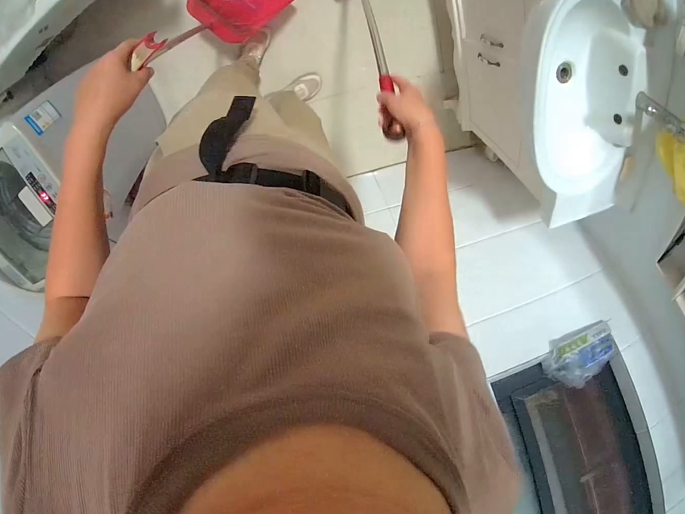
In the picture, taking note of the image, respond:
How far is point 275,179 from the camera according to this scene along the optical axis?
0.932 ft

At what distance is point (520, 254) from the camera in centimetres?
101.7

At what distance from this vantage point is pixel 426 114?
40.3cm

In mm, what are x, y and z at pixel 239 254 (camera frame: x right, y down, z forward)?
(-61, -2, 183)

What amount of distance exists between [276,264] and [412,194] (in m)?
0.278

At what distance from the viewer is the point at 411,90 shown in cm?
42.4

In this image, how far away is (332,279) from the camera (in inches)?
8.01

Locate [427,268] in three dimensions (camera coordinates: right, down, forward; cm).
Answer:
(10.5, 1.4, 38.1)

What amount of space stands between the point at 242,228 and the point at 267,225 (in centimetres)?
1.7

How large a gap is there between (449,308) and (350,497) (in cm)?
28.1

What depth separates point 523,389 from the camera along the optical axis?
80.8cm

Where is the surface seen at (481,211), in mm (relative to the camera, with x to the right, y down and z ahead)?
(563, -186, 1189)

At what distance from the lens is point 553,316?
3.240 ft

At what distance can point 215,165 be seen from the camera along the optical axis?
281mm

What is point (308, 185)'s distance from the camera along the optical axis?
0.949 ft
